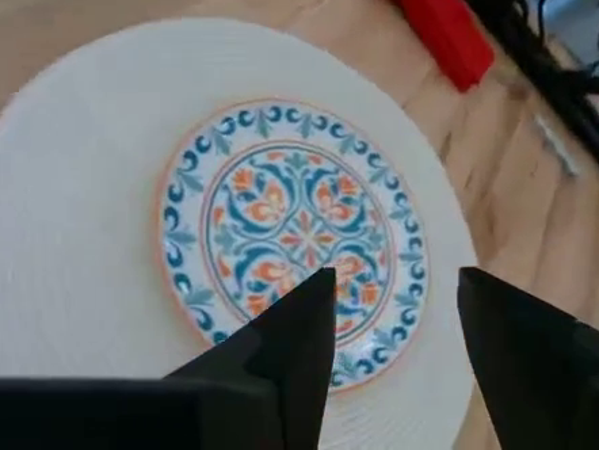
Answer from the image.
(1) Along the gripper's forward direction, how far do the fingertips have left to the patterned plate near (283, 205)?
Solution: Approx. 19.5 centimeters
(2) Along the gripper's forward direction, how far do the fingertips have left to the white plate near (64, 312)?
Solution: Approx. 9.1 centimeters
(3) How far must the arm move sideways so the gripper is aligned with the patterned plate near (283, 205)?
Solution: Left 6.3 centimeters
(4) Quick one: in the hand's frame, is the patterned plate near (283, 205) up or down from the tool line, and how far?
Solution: Down 4.7 centimeters
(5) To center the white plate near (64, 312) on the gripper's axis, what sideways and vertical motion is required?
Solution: Left 15.8 centimeters / down 6.7 centimeters
